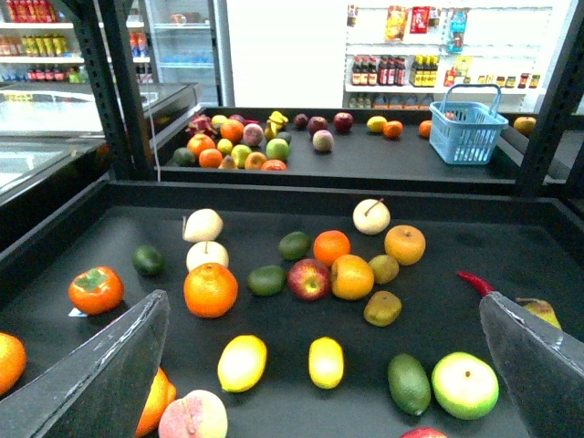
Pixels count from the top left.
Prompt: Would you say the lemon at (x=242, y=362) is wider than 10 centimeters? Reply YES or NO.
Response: NO

